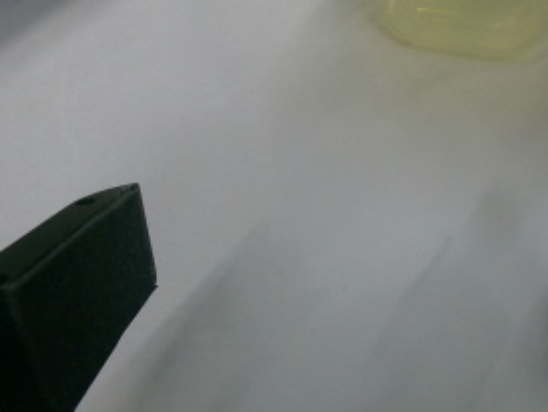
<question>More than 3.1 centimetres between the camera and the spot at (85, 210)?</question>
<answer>Yes.</answer>
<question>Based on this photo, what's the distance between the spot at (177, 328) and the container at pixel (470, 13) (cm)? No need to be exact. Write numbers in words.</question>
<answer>Fourteen centimetres.</answer>
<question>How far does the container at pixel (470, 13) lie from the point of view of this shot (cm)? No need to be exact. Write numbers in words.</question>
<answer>Fifteen centimetres.</answer>
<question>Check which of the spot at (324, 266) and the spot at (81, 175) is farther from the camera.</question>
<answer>The spot at (81, 175).</answer>
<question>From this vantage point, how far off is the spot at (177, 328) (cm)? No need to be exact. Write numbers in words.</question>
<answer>Twelve centimetres.</answer>
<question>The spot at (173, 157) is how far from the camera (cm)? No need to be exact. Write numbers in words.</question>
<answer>Fourteen centimetres.</answer>
